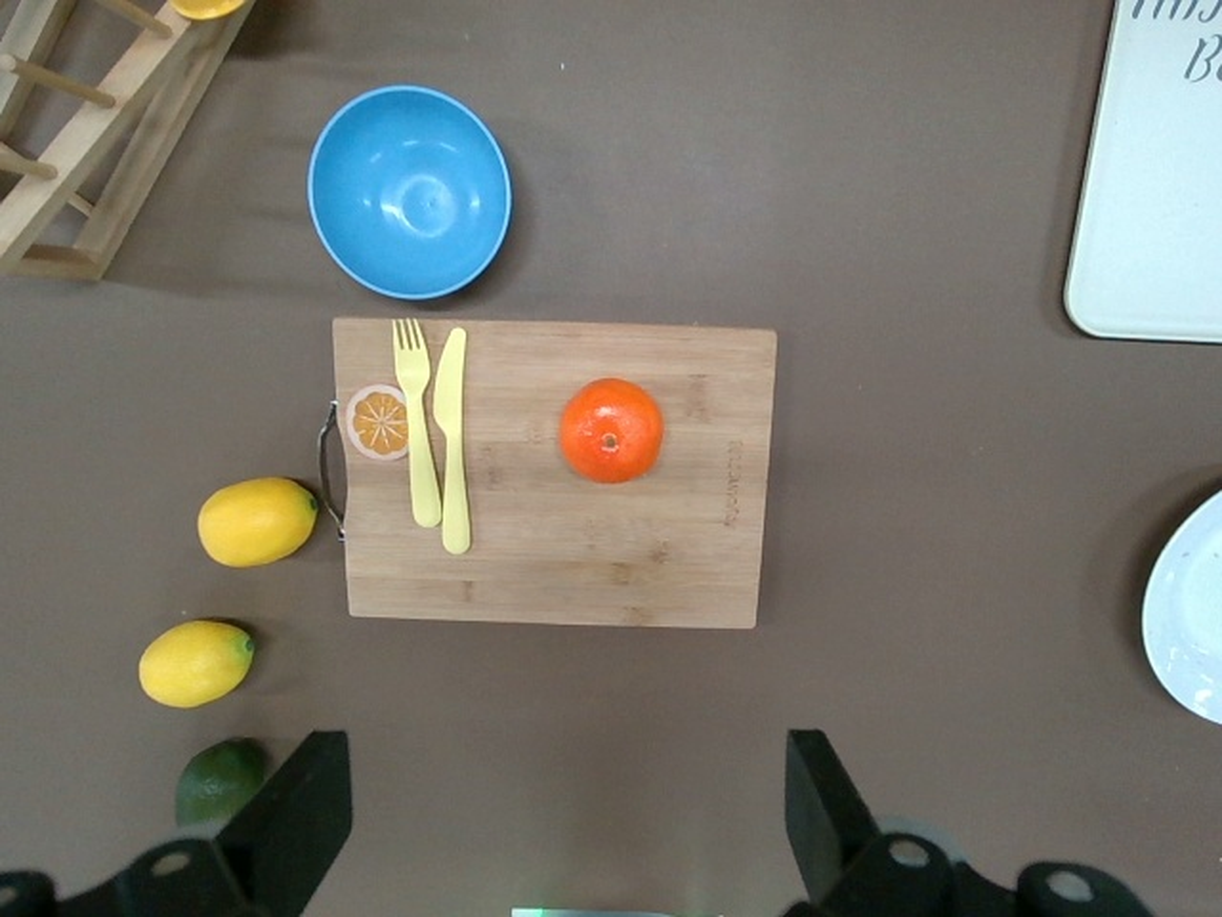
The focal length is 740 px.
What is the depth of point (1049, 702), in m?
0.621
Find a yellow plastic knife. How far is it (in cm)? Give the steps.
Pixel: (447, 396)
Endpoints: (448, 339), (454, 553)
Apparent size = sqrt((454 - 448)^2 + (553 - 339)^2) = 214 px
Physical size: about 16.5 cm
Distance = focal length * physical size / apparent size = 740 * 16.5 / 214 = 57.1 cm
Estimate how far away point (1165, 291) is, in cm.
55.0
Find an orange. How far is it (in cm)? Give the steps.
Pixel: (613, 428)
Endpoints: (560, 430), (663, 430)
Apparent size = 663 - 560 = 103 px
Physical size: about 7.2 cm
Distance = focal length * physical size / apparent size = 740 * 7.2 / 103 = 51.7 cm
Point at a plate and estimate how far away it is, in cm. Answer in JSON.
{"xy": [1180, 616], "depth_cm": 59.4}
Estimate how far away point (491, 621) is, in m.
0.597
